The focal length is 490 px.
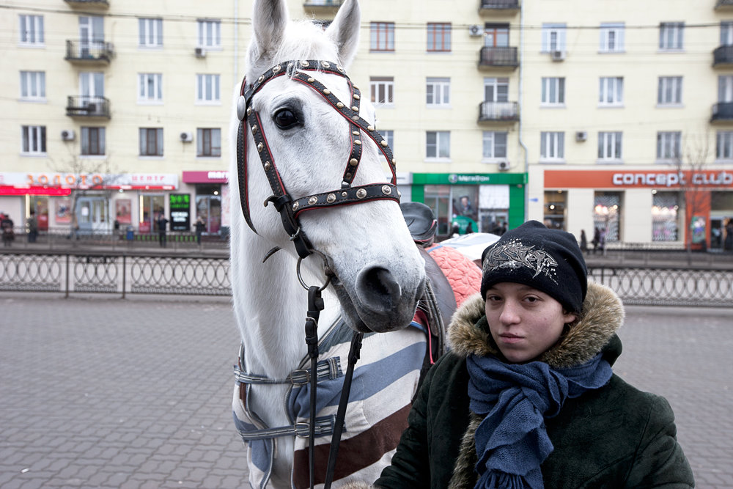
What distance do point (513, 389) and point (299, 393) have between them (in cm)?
96

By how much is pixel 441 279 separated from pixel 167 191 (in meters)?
29.6

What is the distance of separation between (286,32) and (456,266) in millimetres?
1734

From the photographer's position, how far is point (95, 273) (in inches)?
484

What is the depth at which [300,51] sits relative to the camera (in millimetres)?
1694

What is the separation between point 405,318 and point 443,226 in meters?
28.9

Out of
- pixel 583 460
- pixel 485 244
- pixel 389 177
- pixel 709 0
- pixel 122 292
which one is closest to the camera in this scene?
pixel 583 460

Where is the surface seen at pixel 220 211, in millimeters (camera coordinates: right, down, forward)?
(-8813, -1988, 29547)

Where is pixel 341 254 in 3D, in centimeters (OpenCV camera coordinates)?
(-8, 3, 147)

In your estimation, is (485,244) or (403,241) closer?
(403,241)

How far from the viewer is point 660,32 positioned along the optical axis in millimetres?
27859

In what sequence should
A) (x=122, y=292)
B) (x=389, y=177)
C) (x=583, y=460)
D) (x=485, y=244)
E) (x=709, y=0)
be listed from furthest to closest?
(x=709, y=0) → (x=122, y=292) → (x=485, y=244) → (x=389, y=177) → (x=583, y=460)

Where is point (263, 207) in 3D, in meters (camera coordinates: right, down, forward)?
(-0.35, -0.13, 1.69)

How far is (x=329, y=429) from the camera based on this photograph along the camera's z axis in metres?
1.99

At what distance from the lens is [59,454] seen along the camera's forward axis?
14.0ft

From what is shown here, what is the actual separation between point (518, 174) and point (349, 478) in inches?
1123

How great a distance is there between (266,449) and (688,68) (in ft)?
111

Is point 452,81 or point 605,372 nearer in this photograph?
point 605,372

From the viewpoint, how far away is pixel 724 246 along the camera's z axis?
26547 millimetres

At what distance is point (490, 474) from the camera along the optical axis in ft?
4.25

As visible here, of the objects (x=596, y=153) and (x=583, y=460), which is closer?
(x=583, y=460)

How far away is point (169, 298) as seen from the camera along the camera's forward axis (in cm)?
1224

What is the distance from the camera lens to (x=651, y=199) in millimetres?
28234
